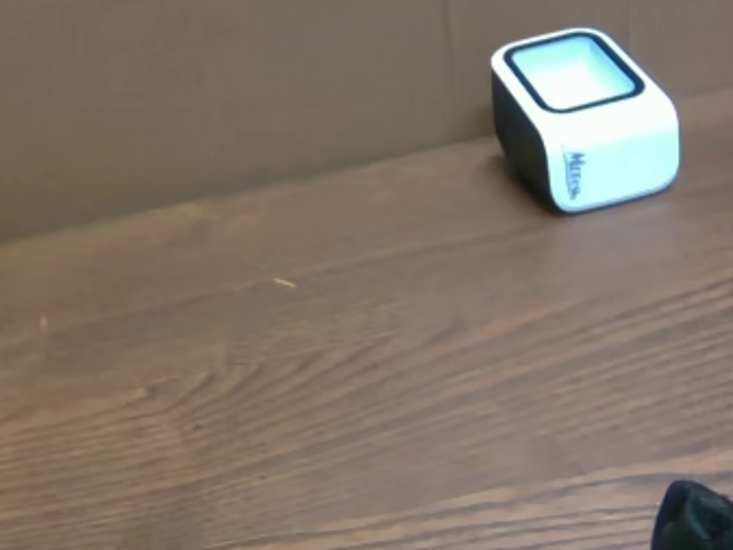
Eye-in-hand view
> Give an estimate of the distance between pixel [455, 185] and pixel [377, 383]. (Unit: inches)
9.2in
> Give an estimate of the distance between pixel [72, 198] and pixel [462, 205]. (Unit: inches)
13.7in
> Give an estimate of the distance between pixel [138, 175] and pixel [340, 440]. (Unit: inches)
14.8in
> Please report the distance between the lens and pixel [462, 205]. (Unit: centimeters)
53.7cm
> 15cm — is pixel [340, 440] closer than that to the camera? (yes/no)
no
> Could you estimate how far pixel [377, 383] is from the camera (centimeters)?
37.7cm
